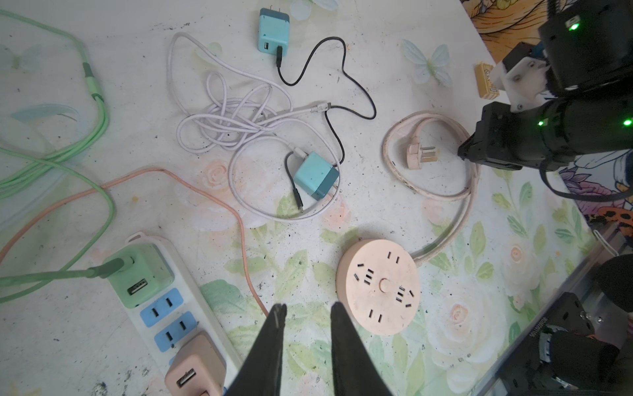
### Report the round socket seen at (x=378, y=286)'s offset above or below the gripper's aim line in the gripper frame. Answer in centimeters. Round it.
12 centimeters down

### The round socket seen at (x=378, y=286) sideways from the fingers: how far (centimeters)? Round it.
8 centimeters right

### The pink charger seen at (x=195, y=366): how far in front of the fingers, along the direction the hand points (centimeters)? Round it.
About 3 centimeters

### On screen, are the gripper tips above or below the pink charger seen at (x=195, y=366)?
Above

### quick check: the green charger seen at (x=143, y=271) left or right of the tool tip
Left

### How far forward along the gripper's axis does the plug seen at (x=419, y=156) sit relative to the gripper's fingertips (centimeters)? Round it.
About 26 centimeters

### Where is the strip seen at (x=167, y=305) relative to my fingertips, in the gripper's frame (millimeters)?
128 millimeters left, 93 millimeters down and 79 millimeters forward

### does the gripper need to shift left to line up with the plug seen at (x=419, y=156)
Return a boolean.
False

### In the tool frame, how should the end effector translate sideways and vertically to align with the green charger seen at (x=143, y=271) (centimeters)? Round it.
12 centimeters left and 4 centimeters down

